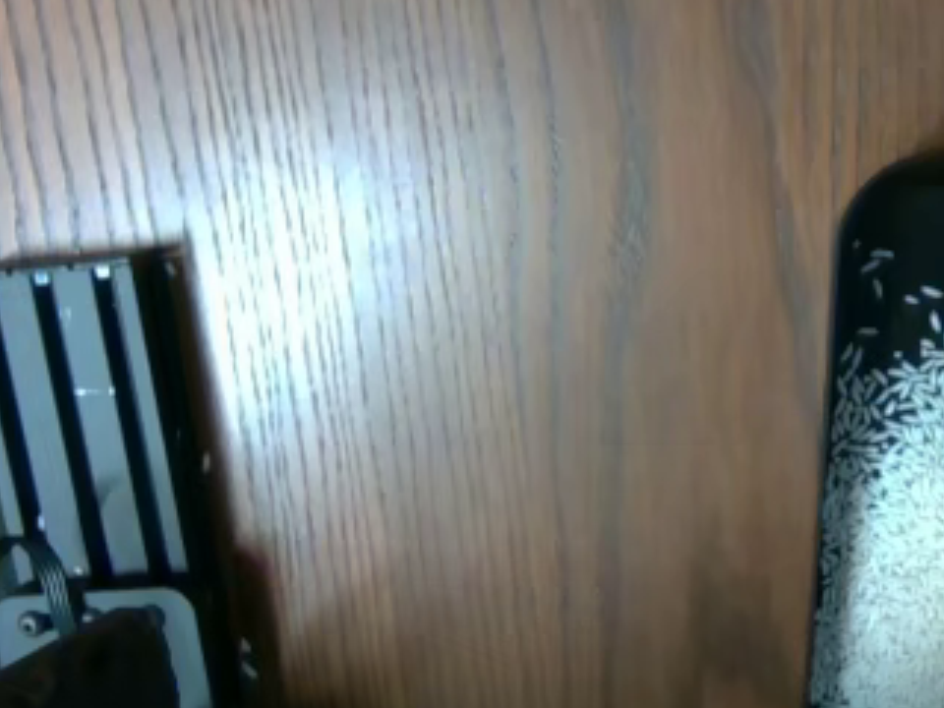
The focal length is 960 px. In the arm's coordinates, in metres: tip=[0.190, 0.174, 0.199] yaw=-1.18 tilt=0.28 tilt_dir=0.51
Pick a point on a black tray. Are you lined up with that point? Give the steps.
Black tray: pixel (868, 376)
Going straight down, the gripper lands at: (631, 302)
Error right in the picture ~ 0.076 m
Error up in the picture ~ -0.020 m
Picture right, in the arm's axes = (cos(yaw), sin(yaw)) = (cos(-1.18), sin(-1.18)) = (0.381, -0.925)
Picture up, in the arm's axes = (-sin(yaw), cos(yaw)) = (0.925, 0.381)
Move = error right * picture right + error up * picture up = 0.076 * (0.381, -0.925) + (-0.020) * (0.925, 0.381) = (0.010, -0.078) m
New position = tip + move = (0.190, 0.174) + (0.010, -0.078) = (0.200, 0.096) m
Distance to move = sqrt(0.010**2 + (-0.078)**2) = 0.079 m
Lined up (within 0.02 m)? 0.079 >= 0.02, so no
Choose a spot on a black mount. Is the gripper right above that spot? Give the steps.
Black mount: pixel (104, 464)
Going straight down, the gripper lands at: (631, 302)
Error right in the picture ~ -0.168 m
Error up in the picture ~ -0.054 m
Picture right, in the arm's axes = (cos(yaw), sin(yaw)) = (cos(-1.18), sin(-1.18)) = (0.381, -0.925)
Picture up, in the arm's axes = (-sin(yaw), cos(yaw)) = (0.925, 0.381)
Move = error right * picture right + error up * picture up = -0.168 * (0.381, -0.925) + (-0.054) * (0.925, 0.381) = (-0.114, 0.135) m
New position = tip + move = (0.190, 0.174) + (-0.114, 0.135) = (0.076, 0.309) m
Distance to move = sqrt((-0.114)**2 + 0.135**2) = 0.177 m
Lined up (within 0.02 m)? 0.177 >= 0.02, so no
